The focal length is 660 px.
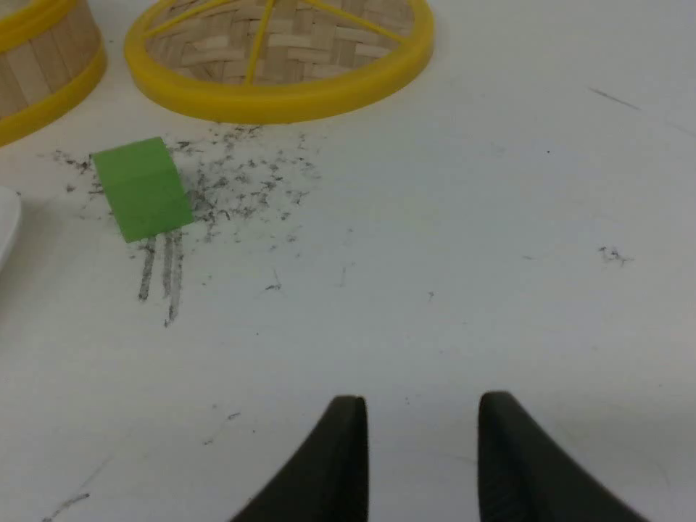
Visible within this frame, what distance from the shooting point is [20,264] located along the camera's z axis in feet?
1.08

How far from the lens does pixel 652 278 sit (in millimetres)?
293

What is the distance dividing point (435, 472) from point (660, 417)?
0.09m

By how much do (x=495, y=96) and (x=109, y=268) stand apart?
260mm

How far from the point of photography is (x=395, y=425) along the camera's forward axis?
245 millimetres

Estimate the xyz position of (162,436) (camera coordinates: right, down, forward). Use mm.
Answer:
(-69, 66, 250)

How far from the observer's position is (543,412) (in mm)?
244

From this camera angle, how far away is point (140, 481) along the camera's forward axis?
0.24 meters

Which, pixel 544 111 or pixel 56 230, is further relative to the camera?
pixel 544 111

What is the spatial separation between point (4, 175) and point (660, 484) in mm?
371

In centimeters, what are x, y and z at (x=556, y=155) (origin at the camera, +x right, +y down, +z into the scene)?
(12.0, -6.1, 37.2)

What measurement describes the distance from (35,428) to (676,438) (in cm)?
23.8

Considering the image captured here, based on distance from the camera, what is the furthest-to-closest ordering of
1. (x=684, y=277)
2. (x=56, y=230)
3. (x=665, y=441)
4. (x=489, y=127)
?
(x=489, y=127) → (x=56, y=230) → (x=684, y=277) → (x=665, y=441)

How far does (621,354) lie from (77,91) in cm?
38.1

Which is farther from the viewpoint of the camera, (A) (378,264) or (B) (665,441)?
(A) (378,264)

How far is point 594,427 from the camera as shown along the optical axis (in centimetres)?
23.8

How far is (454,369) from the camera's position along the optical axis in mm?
263

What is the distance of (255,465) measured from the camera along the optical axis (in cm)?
23.7

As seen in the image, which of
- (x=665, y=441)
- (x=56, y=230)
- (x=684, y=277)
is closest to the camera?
(x=665, y=441)

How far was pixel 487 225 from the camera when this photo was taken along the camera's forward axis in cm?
33.0

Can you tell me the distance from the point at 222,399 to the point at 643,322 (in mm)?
178

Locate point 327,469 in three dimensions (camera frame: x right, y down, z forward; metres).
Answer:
(-0.003, 0.028, 0.088)
